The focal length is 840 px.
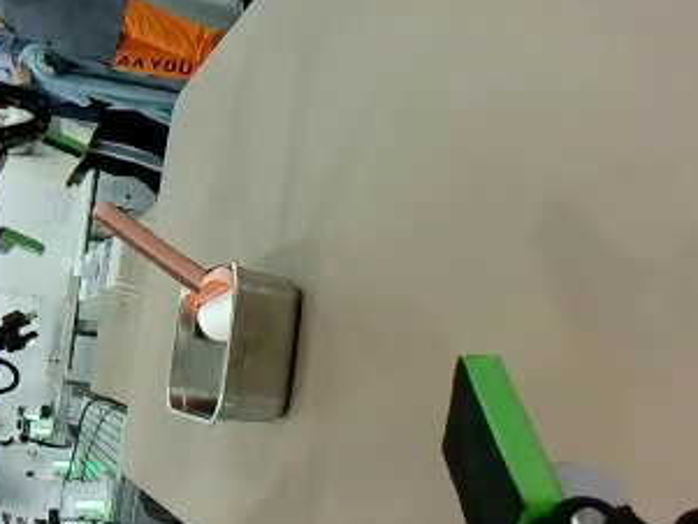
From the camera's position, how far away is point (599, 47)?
0.36 meters

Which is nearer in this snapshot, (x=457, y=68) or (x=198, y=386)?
(x=457, y=68)

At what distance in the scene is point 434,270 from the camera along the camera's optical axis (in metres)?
0.47

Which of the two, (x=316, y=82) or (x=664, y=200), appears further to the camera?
(x=316, y=82)

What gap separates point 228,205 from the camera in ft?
2.92

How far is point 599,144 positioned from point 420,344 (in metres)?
0.16

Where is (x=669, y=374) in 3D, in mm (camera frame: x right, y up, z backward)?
(118, -43, -293)

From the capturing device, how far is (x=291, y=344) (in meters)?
0.63

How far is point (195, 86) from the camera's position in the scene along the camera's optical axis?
45.67 inches

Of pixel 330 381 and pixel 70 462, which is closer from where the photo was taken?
pixel 330 381

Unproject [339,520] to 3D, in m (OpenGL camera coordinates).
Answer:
(-0.003, -0.163, -0.514)

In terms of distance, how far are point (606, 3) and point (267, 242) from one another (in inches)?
17.53

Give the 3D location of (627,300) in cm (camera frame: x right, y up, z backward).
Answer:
(11.0, -1.7, -32.1)

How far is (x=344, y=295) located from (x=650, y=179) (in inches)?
11.33

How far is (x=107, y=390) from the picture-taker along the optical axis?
259.1 centimetres

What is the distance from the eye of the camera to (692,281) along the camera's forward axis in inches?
11.44

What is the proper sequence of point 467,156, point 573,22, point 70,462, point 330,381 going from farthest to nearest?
point 70,462 > point 330,381 > point 467,156 > point 573,22

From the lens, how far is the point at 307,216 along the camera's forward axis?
666 millimetres

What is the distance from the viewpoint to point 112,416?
244.5cm

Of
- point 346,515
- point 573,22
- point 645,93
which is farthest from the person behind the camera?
point 346,515

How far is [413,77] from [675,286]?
0.900ft

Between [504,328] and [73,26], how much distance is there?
335.8cm

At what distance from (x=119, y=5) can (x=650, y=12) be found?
345.3cm
